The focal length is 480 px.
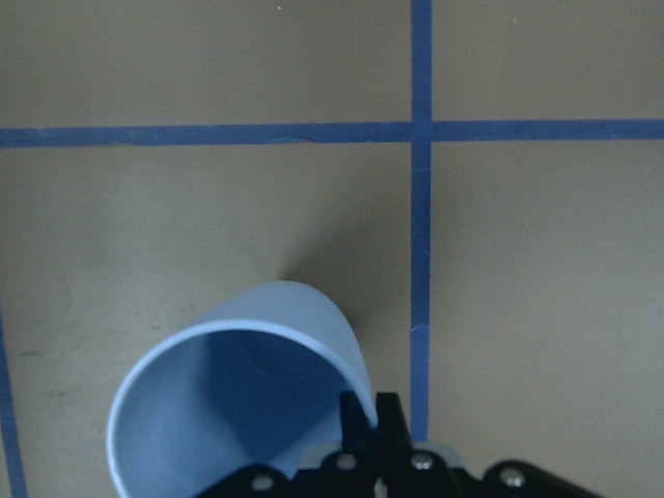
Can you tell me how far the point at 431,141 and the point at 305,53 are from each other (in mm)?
75

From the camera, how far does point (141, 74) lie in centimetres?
23.9

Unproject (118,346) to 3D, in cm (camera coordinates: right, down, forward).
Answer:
(-11.8, 5.3, 26.6)

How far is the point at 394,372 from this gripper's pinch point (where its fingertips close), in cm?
10.3

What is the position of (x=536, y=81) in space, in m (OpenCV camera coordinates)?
(0.098, -0.082, 0.232)

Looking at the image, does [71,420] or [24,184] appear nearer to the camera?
[24,184]

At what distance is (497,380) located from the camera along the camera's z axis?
0.854 ft

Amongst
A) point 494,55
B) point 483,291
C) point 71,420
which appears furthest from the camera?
point 71,420

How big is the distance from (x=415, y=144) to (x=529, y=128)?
0.184 feet

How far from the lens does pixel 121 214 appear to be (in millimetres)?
252

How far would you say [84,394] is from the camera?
0.272 m

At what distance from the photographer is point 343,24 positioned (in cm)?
23.1

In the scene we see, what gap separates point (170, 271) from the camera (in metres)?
0.257

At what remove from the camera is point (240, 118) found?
0.241 meters

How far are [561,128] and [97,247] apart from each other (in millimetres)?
246

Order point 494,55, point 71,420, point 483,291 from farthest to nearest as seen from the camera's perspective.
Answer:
point 71,420
point 483,291
point 494,55

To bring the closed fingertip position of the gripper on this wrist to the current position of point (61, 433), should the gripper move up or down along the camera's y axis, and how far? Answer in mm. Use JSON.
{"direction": "down", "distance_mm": 48}

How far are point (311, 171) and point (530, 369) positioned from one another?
15.7cm

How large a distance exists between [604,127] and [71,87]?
265 mm

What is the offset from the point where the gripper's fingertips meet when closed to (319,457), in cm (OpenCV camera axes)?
(-1.6, -0.5, -3.7)

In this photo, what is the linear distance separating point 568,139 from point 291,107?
137 millimetres

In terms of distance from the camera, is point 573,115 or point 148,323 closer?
point 573,115

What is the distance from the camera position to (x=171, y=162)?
0.246 meters

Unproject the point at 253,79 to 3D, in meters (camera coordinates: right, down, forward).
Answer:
(-0.039, -0.084, 0.237)

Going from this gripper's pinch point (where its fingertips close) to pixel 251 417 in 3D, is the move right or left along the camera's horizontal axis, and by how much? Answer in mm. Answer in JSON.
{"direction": "left", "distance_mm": 49}

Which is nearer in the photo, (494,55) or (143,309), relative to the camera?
(494,55)

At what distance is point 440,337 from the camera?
25.7 centimetres
